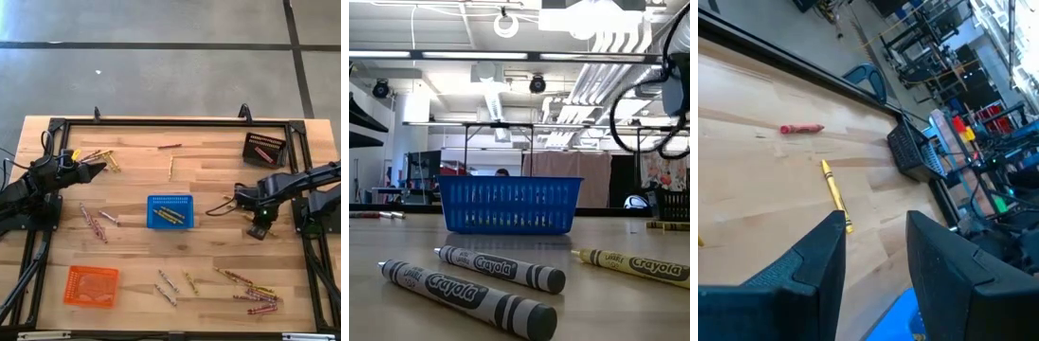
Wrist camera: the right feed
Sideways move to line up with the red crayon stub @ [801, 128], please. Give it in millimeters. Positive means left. 71
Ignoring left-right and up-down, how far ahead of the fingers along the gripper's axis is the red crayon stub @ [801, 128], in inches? 10.5
